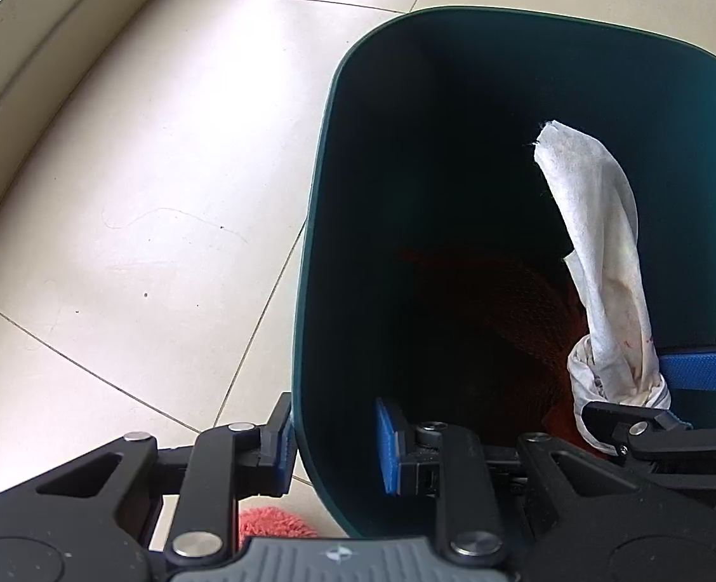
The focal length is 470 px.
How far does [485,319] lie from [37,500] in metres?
0.36

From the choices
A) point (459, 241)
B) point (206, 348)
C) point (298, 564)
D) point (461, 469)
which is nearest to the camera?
point (298, 564)

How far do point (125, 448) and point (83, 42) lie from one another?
0.86 meters

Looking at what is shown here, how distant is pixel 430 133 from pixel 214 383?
1.110 ft

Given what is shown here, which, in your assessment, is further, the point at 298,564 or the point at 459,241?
the point at 459,241

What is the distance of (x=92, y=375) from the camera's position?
501 millimetres

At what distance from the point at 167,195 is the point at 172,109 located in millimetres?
148

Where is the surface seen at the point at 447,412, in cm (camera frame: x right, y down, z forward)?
(7.4, 10.0, 38.5)

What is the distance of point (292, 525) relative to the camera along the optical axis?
38.6cm

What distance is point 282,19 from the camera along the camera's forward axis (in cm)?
64.2

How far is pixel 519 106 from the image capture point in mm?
255

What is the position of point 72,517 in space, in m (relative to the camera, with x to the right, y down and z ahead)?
(-0.046, 0.037, 0.062)

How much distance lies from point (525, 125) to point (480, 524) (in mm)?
255

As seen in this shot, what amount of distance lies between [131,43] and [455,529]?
0.88m

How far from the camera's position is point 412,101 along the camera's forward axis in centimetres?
24.8

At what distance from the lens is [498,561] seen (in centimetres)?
6.1

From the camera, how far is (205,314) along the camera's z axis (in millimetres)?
506

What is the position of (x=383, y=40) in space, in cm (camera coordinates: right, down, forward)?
(1.2, -11.2, 19.5)

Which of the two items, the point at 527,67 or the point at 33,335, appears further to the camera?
the point at 33,335

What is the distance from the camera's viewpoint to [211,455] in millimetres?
92

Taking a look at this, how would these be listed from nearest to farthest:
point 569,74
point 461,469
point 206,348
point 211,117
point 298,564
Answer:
point 298,564 → point 461,469 → point 569,74 → point 206,348 → point 211,117

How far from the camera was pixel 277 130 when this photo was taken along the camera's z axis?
574 millimetres

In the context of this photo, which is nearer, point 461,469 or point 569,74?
point 461,469
